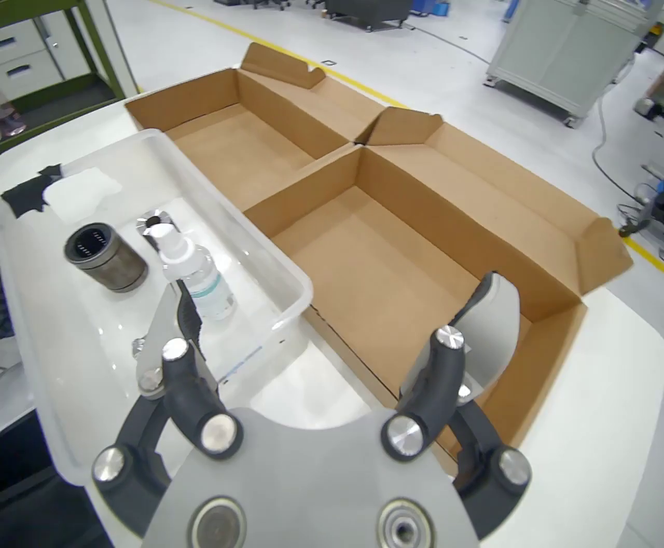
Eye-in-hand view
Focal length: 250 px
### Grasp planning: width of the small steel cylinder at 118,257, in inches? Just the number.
2.0

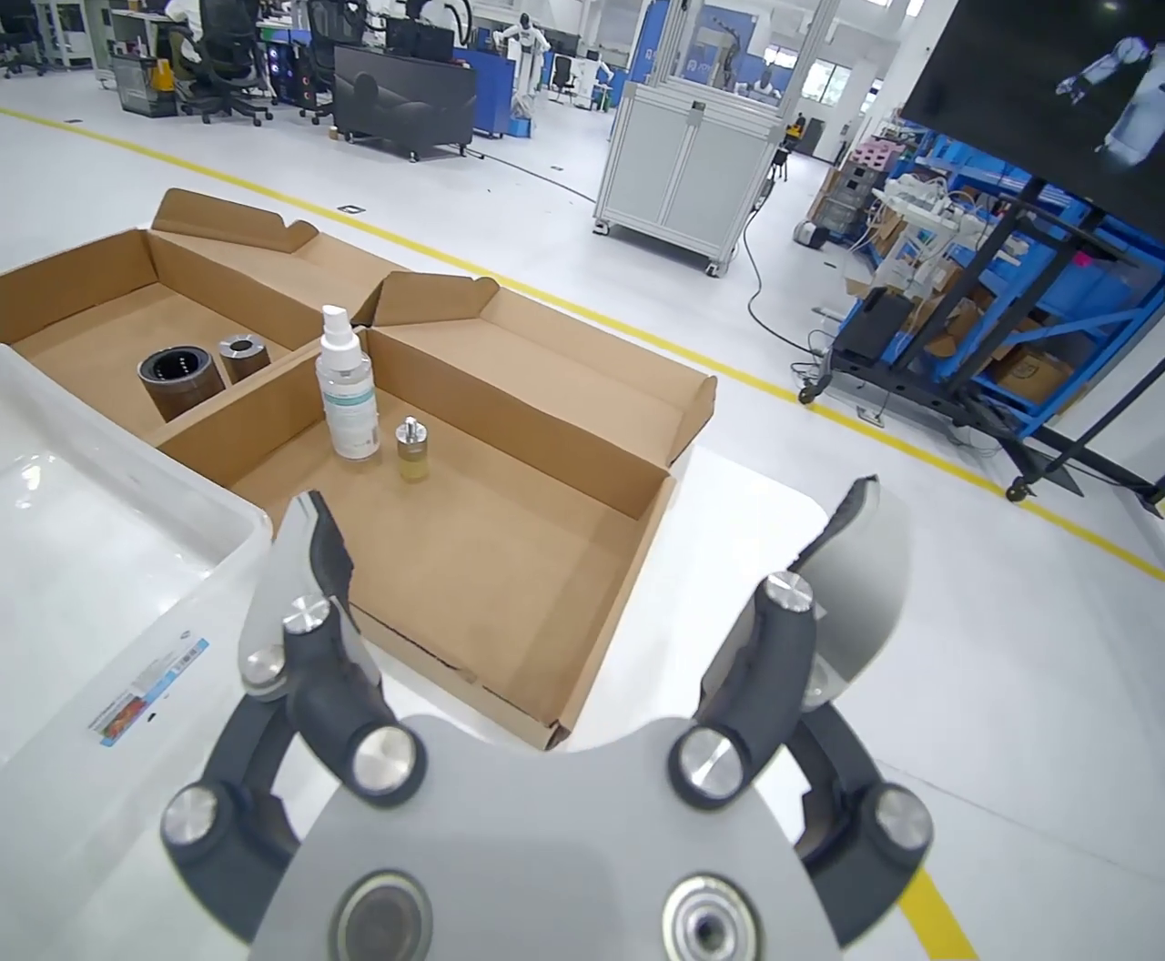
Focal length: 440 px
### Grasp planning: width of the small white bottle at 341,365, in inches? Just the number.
1.5

